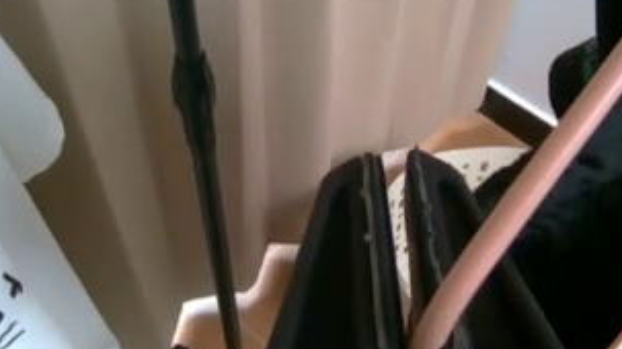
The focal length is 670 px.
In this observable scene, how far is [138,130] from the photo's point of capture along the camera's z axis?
0.846m

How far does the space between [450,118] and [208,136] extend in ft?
3.797

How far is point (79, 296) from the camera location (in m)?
0.793

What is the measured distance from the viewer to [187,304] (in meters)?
1.291

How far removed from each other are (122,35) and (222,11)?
0.475ft

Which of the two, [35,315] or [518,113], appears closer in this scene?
[35,315]

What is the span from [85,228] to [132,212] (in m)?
0.072

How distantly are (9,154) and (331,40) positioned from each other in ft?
1.874

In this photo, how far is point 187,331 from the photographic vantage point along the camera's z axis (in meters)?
1.286

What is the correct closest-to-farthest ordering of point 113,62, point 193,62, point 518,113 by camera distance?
1. point 193,62
2. point 113,62
3. point 518,113

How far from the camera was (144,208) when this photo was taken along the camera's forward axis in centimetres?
93.9

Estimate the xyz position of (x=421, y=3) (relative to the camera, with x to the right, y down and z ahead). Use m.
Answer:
(0.202, -0.311, 1.225)

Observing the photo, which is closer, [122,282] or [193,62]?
[193,62]

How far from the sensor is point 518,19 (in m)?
1.525

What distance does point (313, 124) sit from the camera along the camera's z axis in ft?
3.788

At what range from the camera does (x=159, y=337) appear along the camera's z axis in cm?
117.9

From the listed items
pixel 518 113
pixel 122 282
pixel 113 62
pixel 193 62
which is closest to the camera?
pixel 193 62

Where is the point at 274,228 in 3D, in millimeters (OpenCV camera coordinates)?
(-68, 103, 1269)

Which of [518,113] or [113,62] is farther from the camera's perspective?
[518,113]

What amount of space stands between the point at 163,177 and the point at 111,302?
8.54 inches

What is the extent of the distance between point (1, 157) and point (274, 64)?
0.463 metres

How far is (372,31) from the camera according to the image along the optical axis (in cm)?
114.3

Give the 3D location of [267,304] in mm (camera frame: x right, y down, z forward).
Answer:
(-84, 258, 1327)
